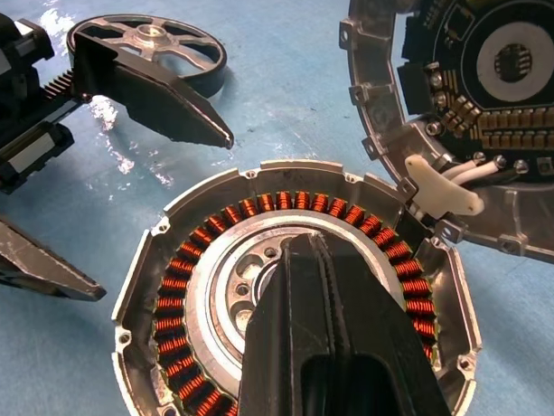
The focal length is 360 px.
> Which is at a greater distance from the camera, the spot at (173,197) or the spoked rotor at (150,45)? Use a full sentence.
From the camera's viewpoint, the farther of the spot at (173,197) and the spoked rotor at (150,45) is the spoked rotor at (150,45).
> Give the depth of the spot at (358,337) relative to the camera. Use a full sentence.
In this image, the depth of the spot at (358,337) is roughly 6.2 centimetres.
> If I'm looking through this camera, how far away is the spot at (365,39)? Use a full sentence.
By my estimate, the spot at (365,39) is 10.2 centimetres from the camera.
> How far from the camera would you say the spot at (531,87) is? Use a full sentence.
The spot at (531,87) is at a depth of 7.5 centimetres.
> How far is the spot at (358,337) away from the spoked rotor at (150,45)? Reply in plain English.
Straight-line distance, the spot at (358,337) to the spoked rotor at (150,45): 20.0 centimetres.
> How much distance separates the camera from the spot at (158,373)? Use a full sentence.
From the viewpoint of this photo, the spot at (158,373) is 9.6 centimetres away.
